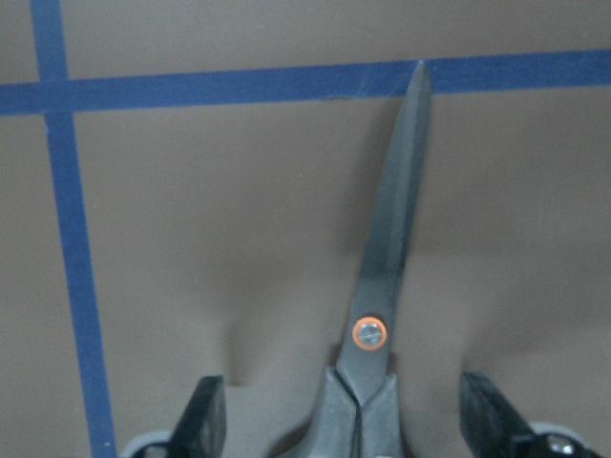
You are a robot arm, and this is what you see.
(1) how about pixel column 530, row 231, is it farther than 3in from the camera
Solution: yes
(2) From where this photo was taken, how far away is pixel column 497, row 319?
Solution: 5.5in
(3) From the camera, how far is pixel column 117, row 126?
Solution: 5.6in
(4) Give me the range from the camera to pixel column 113, row 237.
Solution: 5.8in
